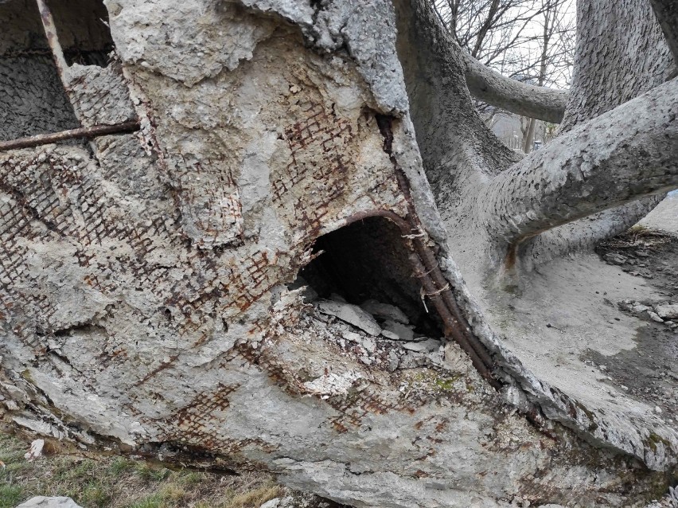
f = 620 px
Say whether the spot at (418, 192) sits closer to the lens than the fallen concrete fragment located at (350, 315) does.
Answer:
Yes.
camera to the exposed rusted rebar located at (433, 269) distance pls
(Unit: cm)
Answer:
Roughly 103.3 cm.
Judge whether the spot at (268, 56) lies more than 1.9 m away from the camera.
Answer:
No.
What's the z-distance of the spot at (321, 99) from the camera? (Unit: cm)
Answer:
Roughly 91.6 cm.
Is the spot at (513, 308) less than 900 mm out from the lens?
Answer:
No.
